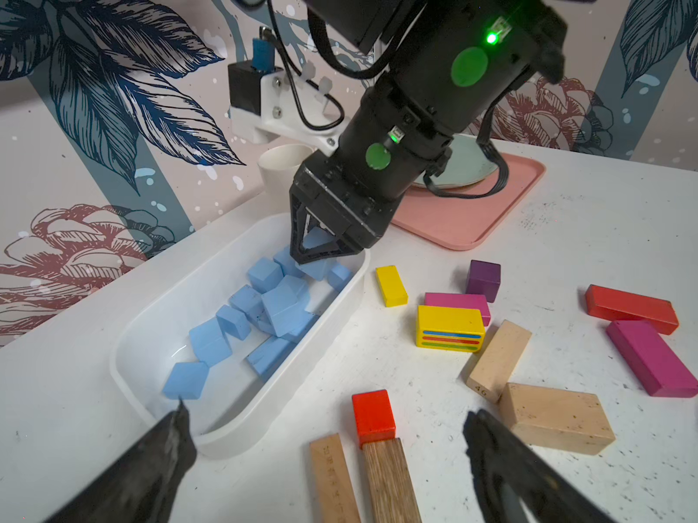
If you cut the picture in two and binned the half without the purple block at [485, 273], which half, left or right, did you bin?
Left
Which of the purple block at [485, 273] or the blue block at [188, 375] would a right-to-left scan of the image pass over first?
The purple block
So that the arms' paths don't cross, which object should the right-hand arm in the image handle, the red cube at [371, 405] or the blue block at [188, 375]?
The red cube
